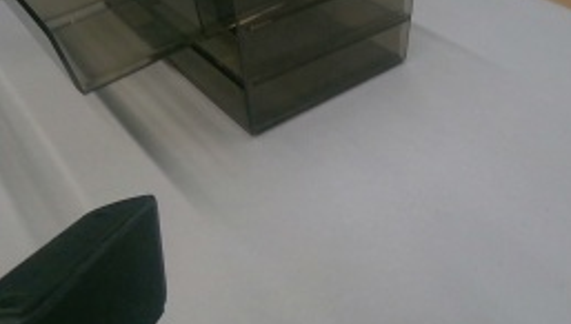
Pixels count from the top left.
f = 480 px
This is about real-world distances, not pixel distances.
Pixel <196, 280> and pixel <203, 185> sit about 63 mm from each other.
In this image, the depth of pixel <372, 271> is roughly 222 mm.
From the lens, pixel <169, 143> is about 300 mm away.
